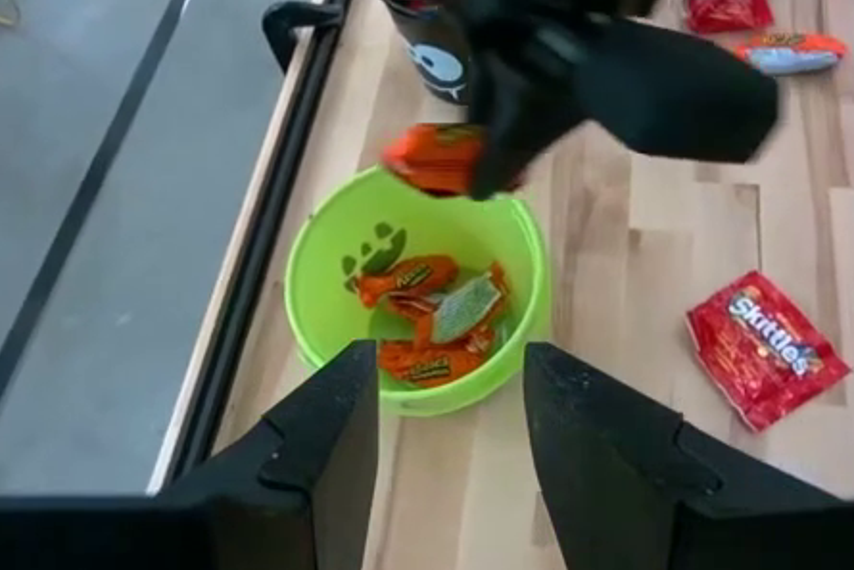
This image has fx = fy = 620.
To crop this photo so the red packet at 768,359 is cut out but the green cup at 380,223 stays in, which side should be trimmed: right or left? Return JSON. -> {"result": "right"}
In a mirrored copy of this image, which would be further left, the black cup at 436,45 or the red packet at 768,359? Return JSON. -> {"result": "the red packet"}
